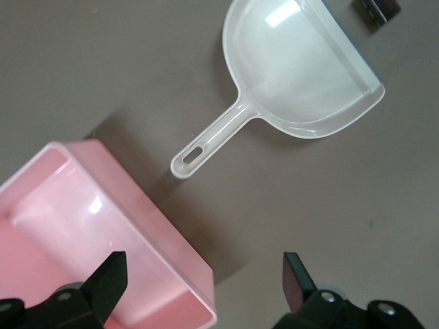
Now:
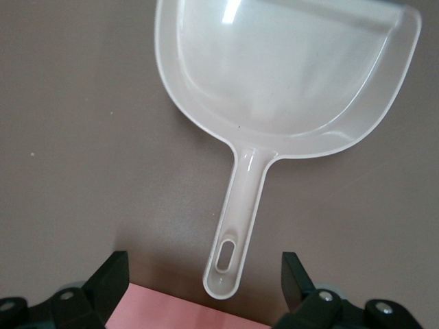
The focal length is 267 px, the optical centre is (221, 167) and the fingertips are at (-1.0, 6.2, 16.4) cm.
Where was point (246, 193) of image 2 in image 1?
[227, 128]
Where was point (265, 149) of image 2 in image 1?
[255, 109]
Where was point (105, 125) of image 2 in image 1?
[161, 28]
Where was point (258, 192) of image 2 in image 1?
[234, 132]
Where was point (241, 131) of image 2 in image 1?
[247, 92]
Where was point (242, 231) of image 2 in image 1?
[211, 147]
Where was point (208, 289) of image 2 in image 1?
[172, 166]
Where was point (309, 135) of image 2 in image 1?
[284, 122]
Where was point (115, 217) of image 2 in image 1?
[124, 95]
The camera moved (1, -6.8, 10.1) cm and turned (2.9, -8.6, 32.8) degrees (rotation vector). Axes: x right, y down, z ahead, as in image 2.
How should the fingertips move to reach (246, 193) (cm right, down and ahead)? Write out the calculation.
In image 1: (227, 128)
Lens distortion: small
Corrected for the turn = (227, 128) rotated by (-2.9, 8.6, -32.8) degrees = (247, 133)
Shift in y = 133 − 193 = -60 px
Pixels from centre = 133 − 167 = -34 px
Depth = (focal length × move down − pixels from centre × move ahead) / shift = (267 × (-6.8) − (-34) × 10.1) / (-60) = (-1815.6 − (-343.4)) / (-60) = -1472.2 / (-60) = 24.5 cm
Right of the camera = (x − centre x) × depth / focal length = (246 − 221) × 24.5 / 267 = 2.3 cm
Down from the camera = (y − centre y) × depth / focal length = (193 − 167) × 24.5 / 267 = 2.4 cm
From the fingertips = (right, down, depth) − fingertips = (2.3, 2.4, 24.5) − (-1.0, 6.2, 16.4) = (3.3, -3.8, 8.1) cm
Would the fingertips close on that exact spot? no
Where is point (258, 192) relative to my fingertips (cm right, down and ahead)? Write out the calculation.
In image 1: (234, 132)
Lens distortion: small
Corrected for the turn = (234, 132) rotated by (-2.9, 8.6, -32.8) degrees = (255, 132)
Shift in y = 132 − 192 = -60 px
Pixels from centre = 132 − 167 = -35 px
Depth = (focal length × move down − pixels from centre × move ahead) / shift = (267 × (-6.8) − (-35) × 10.1) / (-60) = (-1815.6 − (-353.5)) / (-60) = -1462.1 / (-60) = 24.4 cm
Right of the camera = (x − centre x) × depth / focal length = (258 − 221) × 24.4 / 267 = 3.4 cm
Down from the camera = (y − centre y) × depth / focal length = (192 − 167) × 24.4 / 267 = 2.3 cm
From the fingertips = (right, down, depth) − fingertips = (3.4, 2.3, 24.4) − (-1.0, 6.2, 16.4) = (4.4, -3.9, 8.0) cm
Would the fingertips close on that exact spot? no
